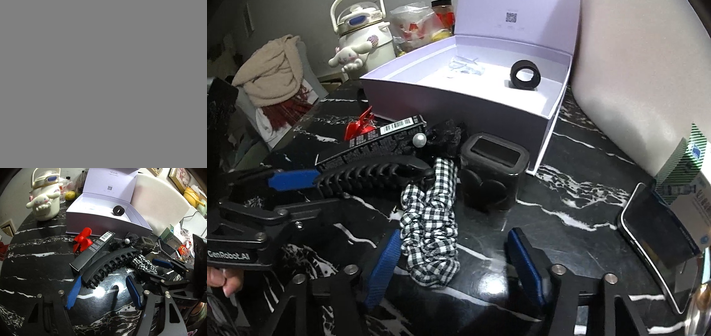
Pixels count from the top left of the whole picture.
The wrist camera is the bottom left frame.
Give me the range from the camera to the barcode seen at x=105, y=236. [cm] Leave out the unit. -> 16.2
The red clip seen at x=83, y=243 and the open lilac box seen at x=98, y=222: which one is nearer to the camera? -> red clip
From where the camera sits, does the point at x=121, y=273 lie nearer than the point at x=64, y=268? Return a boolean. -> false
Guess how far the point at x=96, y=191 is from the lens. [cm] Leave out the unit. -> 26.0
